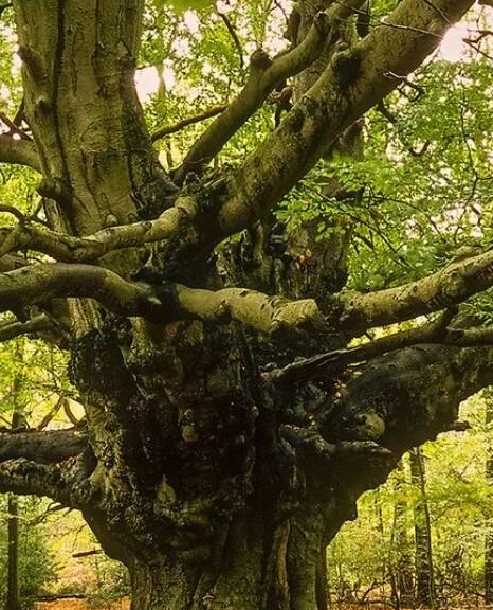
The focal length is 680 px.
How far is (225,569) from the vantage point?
6.09 meters

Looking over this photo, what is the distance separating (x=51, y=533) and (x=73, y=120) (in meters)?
18.8

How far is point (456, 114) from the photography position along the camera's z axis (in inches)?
273

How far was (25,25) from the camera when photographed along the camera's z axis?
6.24 m

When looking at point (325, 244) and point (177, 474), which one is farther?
point (325, 244)

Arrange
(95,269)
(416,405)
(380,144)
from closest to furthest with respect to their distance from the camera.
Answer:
(95,269) < (416,405) < (380,144)

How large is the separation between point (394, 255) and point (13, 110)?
336 inches

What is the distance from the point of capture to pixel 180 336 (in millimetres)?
5262

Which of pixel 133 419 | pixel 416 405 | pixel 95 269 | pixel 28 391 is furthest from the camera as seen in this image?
pixel 28 391

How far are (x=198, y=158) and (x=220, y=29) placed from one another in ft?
17.9

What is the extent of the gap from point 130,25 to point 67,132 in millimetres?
1102

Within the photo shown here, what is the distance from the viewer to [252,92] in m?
5.42

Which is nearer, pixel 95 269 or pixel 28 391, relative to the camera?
pixel 95 269

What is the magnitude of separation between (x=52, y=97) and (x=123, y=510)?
3.65 meters

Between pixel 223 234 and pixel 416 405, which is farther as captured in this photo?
pixel 416 405

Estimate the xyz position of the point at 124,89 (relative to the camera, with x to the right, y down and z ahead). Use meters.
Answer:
(-1.05, -1.84, 6.26)

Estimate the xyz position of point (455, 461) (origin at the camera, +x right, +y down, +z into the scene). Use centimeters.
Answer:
(623, 465, 1977)

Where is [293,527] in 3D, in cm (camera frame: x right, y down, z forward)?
(49, 234, 695)

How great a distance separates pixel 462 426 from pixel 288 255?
9.13ft

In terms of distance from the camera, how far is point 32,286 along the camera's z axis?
3.73 meters

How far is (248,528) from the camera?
6.18m

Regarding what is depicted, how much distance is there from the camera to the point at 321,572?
7.09 metres

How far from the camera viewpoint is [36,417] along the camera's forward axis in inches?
978
